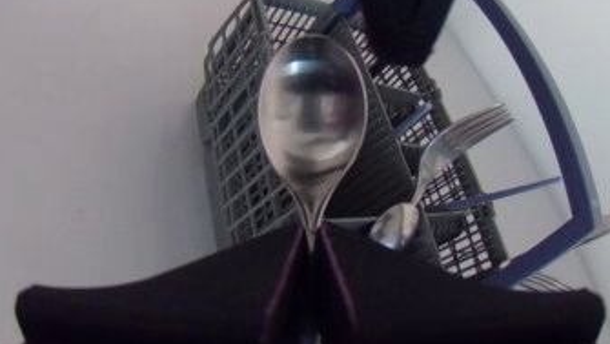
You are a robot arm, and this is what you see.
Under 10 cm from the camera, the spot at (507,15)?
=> no
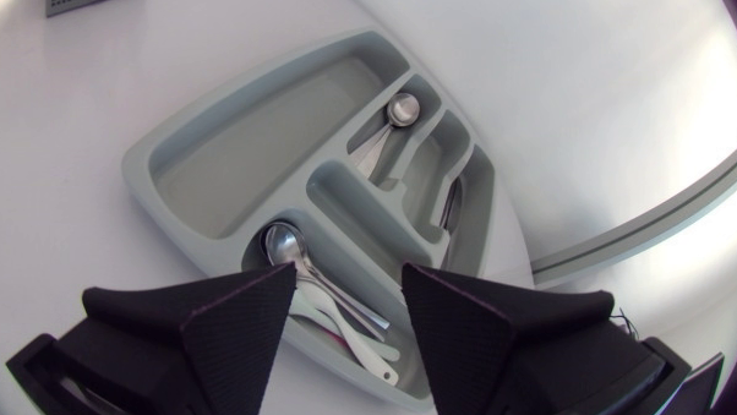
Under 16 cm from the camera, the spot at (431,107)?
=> no
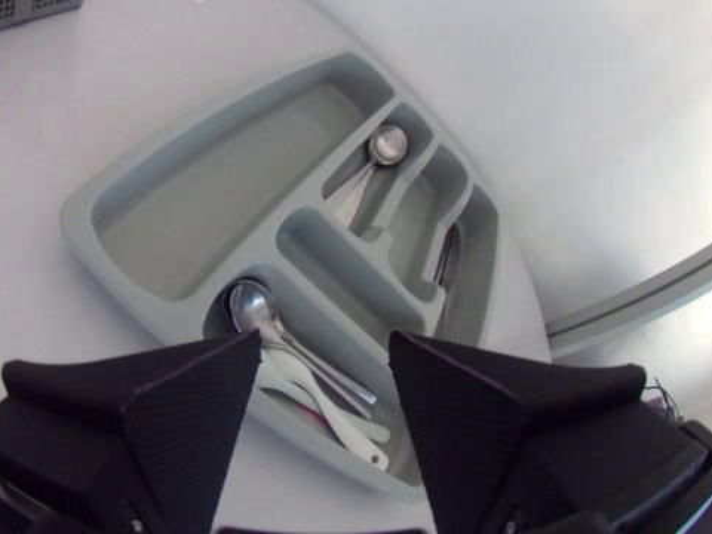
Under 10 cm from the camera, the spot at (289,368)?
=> no
